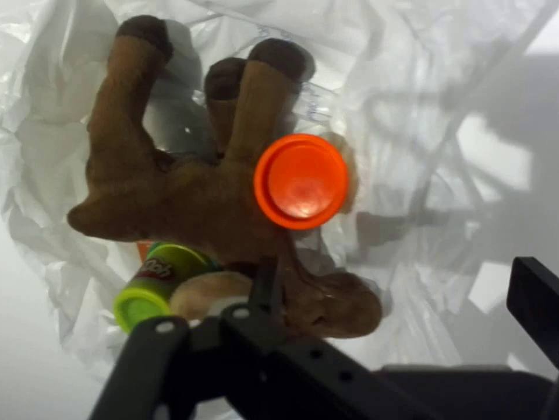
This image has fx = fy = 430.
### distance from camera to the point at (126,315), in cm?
25.0 cm

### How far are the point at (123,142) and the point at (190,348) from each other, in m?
0.153 m

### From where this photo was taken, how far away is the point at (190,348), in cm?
11.0 cm

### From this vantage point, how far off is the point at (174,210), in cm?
24.0 cm

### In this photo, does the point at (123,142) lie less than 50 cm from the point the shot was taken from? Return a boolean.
true

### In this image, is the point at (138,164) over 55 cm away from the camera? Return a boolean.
false

